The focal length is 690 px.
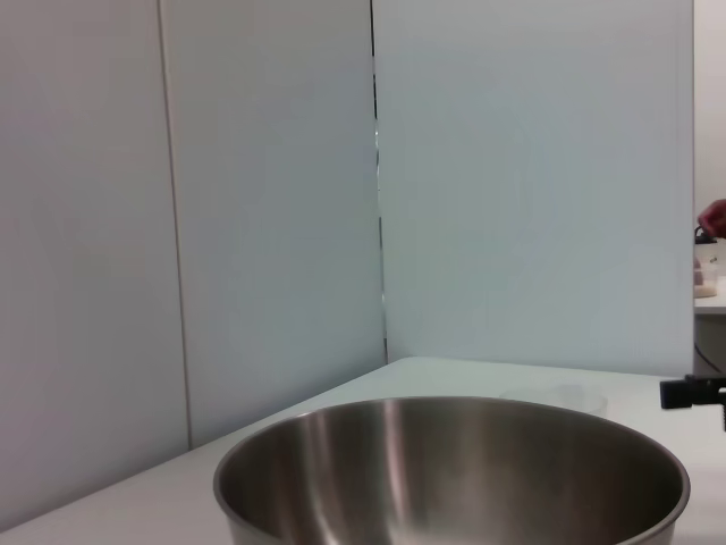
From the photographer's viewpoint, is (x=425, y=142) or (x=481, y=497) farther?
(x=425, y=142)

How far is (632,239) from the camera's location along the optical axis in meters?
0.808

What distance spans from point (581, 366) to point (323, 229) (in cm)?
35.8

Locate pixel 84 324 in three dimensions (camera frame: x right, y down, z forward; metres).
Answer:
(-0.212, 0.038, 0.546)

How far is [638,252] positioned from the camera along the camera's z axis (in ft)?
2.649

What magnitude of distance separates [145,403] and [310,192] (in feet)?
1.057

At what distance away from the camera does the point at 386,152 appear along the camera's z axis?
947 millimetres

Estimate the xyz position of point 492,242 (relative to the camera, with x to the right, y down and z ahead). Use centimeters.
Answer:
(17.7, -4.3, 89.0)

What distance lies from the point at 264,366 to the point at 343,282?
7.16 inches

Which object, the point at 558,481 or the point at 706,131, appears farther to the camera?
the point at 706,131

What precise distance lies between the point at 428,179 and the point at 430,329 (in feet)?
0.669

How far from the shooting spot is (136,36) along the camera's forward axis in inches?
23.03

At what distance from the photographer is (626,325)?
0.823m

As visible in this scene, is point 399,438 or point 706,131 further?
point 706,131

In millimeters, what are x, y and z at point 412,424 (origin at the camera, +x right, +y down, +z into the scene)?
(35, 92, 430)

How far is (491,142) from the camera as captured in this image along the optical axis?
875 mm

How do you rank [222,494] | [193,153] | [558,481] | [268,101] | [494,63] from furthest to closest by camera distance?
[494,63], [268,101], [193,153], [558,481], [222,494]

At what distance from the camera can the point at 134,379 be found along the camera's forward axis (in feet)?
1.934

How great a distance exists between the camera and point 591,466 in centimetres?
37.7

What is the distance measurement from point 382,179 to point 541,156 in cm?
21.8

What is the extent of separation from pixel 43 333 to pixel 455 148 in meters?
0.566

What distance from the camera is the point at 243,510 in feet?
1.093

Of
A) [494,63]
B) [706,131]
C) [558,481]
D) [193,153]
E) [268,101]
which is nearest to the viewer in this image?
[558,481]
